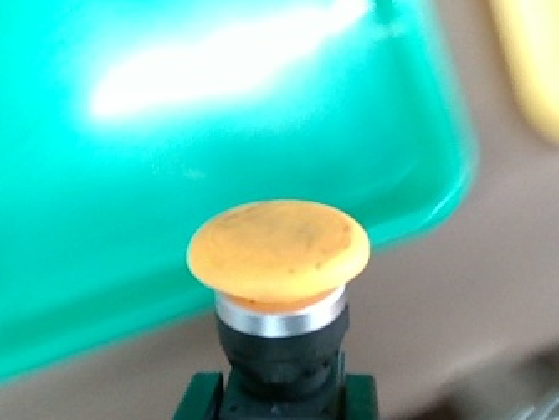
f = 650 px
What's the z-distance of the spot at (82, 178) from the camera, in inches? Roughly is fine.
It's 12in away.

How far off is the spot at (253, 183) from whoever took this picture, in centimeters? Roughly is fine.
About 31cm.

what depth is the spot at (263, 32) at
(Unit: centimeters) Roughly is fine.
That's 30cm.

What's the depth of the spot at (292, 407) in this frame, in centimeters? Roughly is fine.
The camera is 14cm from the spot at (292, 407).

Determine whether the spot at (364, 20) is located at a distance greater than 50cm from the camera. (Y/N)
N

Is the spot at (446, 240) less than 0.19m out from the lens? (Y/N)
N

